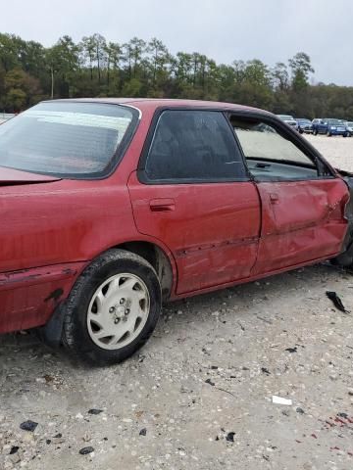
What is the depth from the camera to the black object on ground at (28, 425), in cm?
248.6
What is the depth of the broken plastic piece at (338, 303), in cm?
413.1
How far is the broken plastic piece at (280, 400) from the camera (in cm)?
277.5
